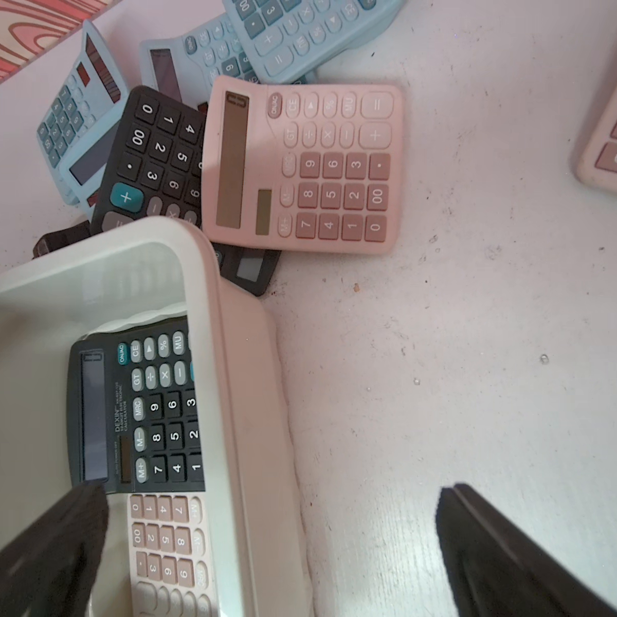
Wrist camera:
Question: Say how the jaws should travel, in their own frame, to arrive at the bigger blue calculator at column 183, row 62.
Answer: Left: 9.3 centimeters, then up: 13.6 centimeters, then forward: 32.7 centimeters

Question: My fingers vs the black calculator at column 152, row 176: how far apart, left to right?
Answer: Left: 10.1 centimeters

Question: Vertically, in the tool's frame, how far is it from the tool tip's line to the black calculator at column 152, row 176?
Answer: Up: 5.3 centimeters

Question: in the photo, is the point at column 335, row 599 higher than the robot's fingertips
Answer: No

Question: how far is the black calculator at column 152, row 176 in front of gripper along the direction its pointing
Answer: About 22.2 centimeters

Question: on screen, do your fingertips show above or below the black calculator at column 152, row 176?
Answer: Below

